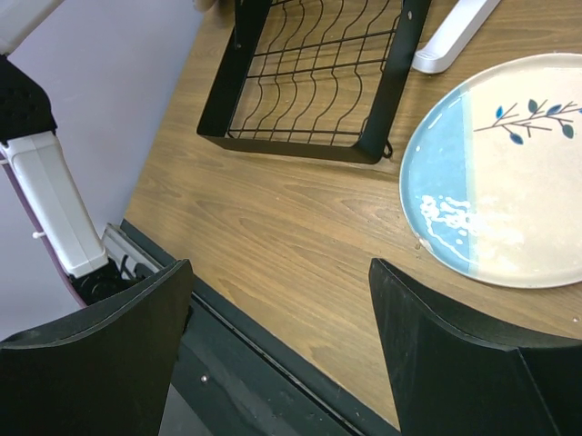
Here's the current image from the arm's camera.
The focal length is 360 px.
Not the pixel distance, the real one: how far is the spot at pixel 338,186 from the spot at pixel 192,385? Report lengths in centimetres.
Answer:
35.2
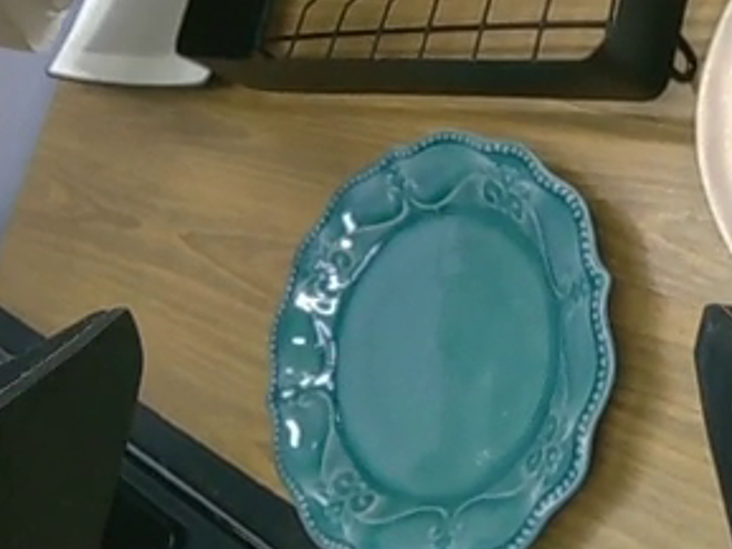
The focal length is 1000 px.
Not the pixel distance, the real one: how far is the spot at pixel 295,188 from the spot at pixel 566,140? Report lengths in centimetres.
Answer:
18.4
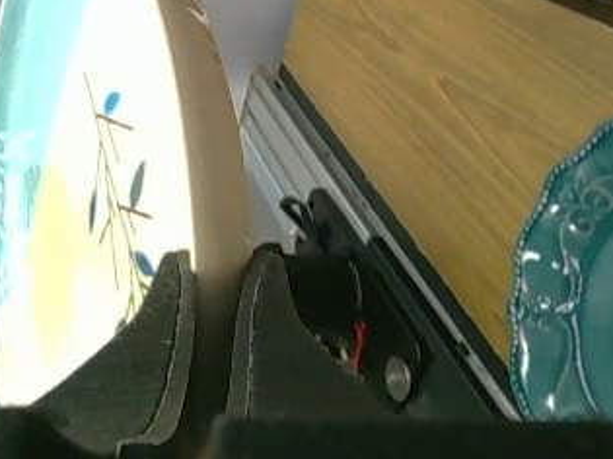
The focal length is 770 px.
Not the pixel distance, the real one: how far is the spot at pixel 382,70 from the spot at pixel 405,331? Report lengths in centimetres.
Answer:
19.1
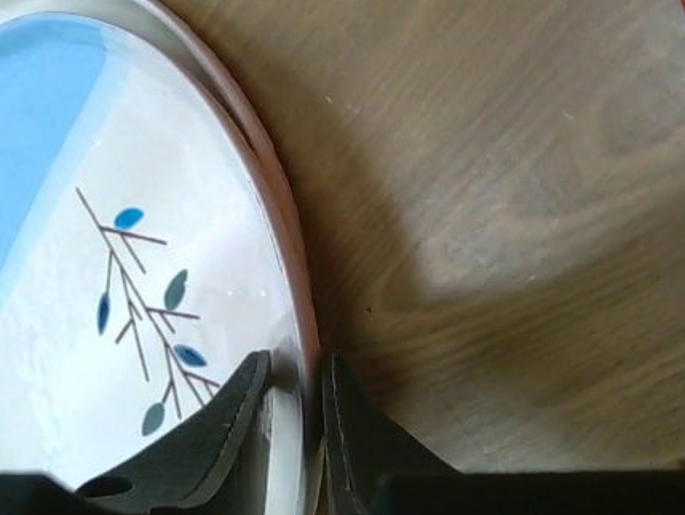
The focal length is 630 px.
Not the pixel distance, the real one: how far is the spot at pixel 216,210 from the spot at pixel 138,472? Report lengths in centimetres.
Answer:
10.2
